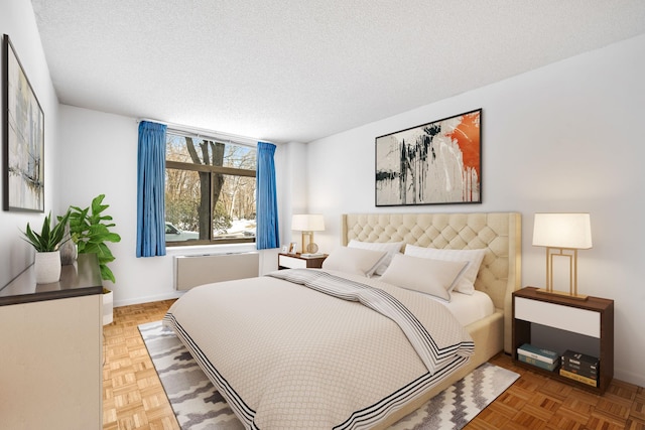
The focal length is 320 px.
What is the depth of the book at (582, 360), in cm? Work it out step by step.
Edges: (560, 358), (598, 364)
Real size ≈ 28.3 cm
Size in pixels = √((598 - 560)² + (364 - 358)²) = 38 px
Distance from the camera = focal length · real size / size in pixels = 320 · 28.3 / 38 = 238.3 cm
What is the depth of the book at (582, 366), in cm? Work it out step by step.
Edges: (561, 363), (598, 366)
Real size ≈ 26.5 cm
Size in pixels = √((598 - 561)² + (366 - 363)²) = 37 px
Distance from the camera = focal length · real size / size in pixels = 320 · 26.5 / 37 = 229.2 cm
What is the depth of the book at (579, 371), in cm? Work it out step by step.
Edges: (560, 367), (598, 375)
Real size ≈ 27.6 cm
Size in pixels = √((598 - 560)² + (375 - 367)²) = 39 px
Distance from the camera = focal length · real size / size in pixels = 320 · 27.6 / 39 = 226.5 cm
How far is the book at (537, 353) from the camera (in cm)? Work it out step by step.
Edges: (518, 348), (557, 360)
Real size ≈ 32.5 cm
Size in pixels = √((557 - 518)² + (360 - 348)²) = 41 px
Distance from the camera = focal length · real size / size in pixels = 320 · 32.5 / 41 = 253.7 cm
